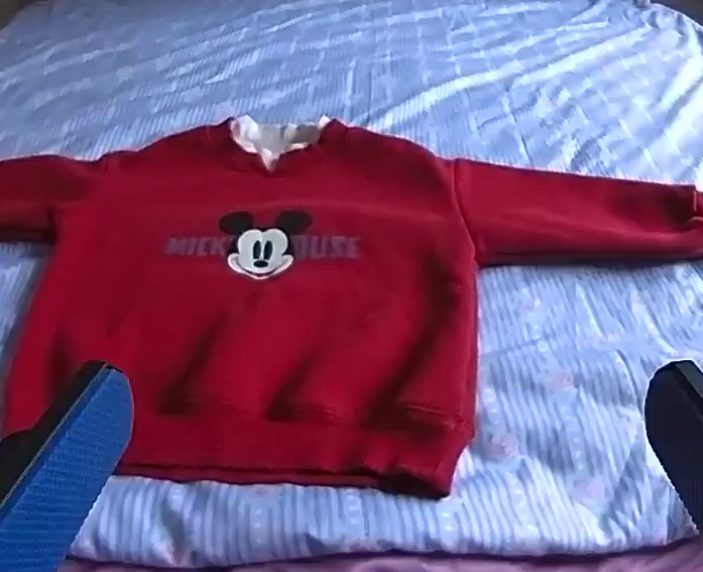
How much distance separates the camera from point (264, 559)? Roughly is fine.
320 mm
Compare the depth of point (389, 104) and point (341, 66); which is closer to the camera?
point (389, 104)
how far apart point (625, 566) and point (264, 559)
Roughly is fine.
215 mm
I'd like to know how much farther point (108, 47) is than point (149, 459) from where the camera is. Roughly is fine.
596 mm
Point (27, 86) or point (625, 566), which one's closer?
point (625, 566)
Please estimate how far point (149, 459) lies from point (389, 104). Roughly is fine.
538 mm
